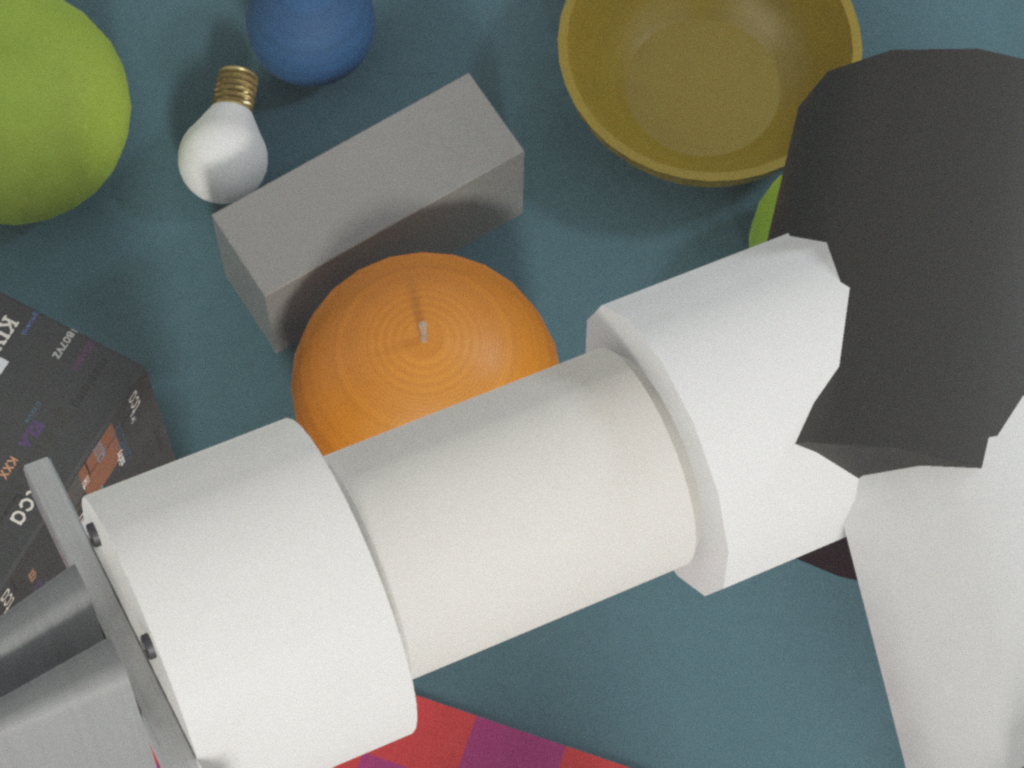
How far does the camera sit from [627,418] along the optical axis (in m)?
0.50

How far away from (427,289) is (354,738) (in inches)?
11.11

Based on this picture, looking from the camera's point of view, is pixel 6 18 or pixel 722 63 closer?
pixel 6 18

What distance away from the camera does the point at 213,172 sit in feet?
2.68

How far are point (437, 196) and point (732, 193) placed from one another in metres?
0.11

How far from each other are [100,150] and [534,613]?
0.35 m

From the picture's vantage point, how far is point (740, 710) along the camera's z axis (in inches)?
30.66

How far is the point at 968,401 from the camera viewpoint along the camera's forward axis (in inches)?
19.27

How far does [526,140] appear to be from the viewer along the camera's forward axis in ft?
2.79

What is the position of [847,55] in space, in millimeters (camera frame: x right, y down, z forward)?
(110, -107, 833)

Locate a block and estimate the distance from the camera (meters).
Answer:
(371, 205), 0.791 meters

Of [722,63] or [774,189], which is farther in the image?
[722,63]

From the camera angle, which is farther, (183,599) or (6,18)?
(6,18)

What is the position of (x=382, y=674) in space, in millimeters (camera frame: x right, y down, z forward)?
(-24, 54, 476)

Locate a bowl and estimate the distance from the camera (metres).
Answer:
(701, 79), 0.856 metres

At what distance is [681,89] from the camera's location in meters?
0.85

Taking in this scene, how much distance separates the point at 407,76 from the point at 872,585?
40.3cm

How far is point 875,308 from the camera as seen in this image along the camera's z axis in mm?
501

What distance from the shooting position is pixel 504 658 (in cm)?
78.4
